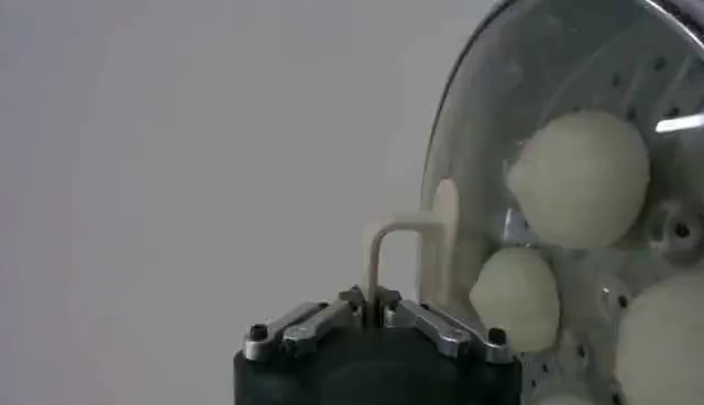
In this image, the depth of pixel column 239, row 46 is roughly 492 millimeters.
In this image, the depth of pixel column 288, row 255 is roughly 534 millimeters.
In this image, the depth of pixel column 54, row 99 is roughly 489 millimeters.
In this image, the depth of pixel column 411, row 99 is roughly 507 millimeters.
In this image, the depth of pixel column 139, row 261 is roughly 523 millimeters.
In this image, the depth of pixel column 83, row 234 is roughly 516 millimeters.
